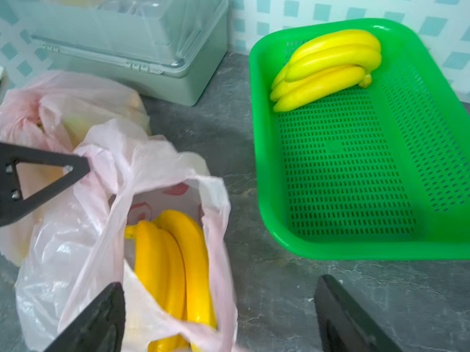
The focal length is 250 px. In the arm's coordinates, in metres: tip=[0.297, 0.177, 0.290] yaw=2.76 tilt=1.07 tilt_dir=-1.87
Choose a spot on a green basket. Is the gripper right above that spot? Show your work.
Green basket: at (387, 253)
Where the gripper would land: (249, 332)
Offset right in the picture ≈ 0.153 m
Offset up in the picture ≈ 0.062 m
Picture right, in the arm's axes = (cos(yaw), sin(yaw)) = (cos(2.76), sin(2.76)) = (-0.928, 0.372)
Picture up, in the arm's axes = (-sin(yaw), cos(yaw)) = (-0.372, -0.928)
Move = offset right * picture right + offset up * picture up = 0.153 * (-0.928, 0.372) + 0.062 * (-0.372, -0.928) = (-0.165, -0.001) m
Target = tip + move = (0.297, 0.177) + (-0.165, -0.001) = (0.132, 0.176) m
Distance to move = sqrt((-0.165)^2 + (-0.001)^2) = 0.165 m
Lined up (within 0.02 m)? 0.165 >= 0.02, so no
